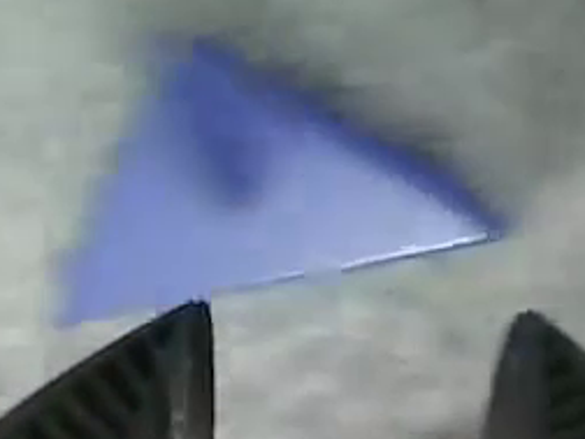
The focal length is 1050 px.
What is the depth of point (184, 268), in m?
0.156
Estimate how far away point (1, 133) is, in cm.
16.0
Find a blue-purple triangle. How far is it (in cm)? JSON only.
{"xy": [256, 193], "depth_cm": 14.9}
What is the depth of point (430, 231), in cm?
14.4
